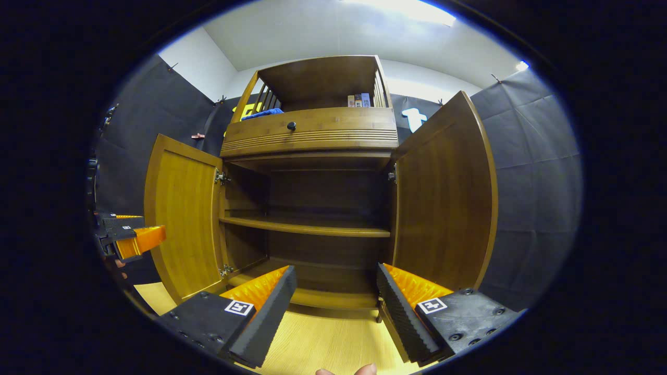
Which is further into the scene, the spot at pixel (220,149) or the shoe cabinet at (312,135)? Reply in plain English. The farther one is the spot at pixel (220,149).
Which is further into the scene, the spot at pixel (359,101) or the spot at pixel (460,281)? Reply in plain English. The farther one is the spot at pixel (359,101).
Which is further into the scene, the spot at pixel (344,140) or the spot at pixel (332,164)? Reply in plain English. The farther one is the spot at pixel (332,164).
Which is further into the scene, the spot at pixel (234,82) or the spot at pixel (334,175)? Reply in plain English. The farther one is the spot at pixel (234,82).
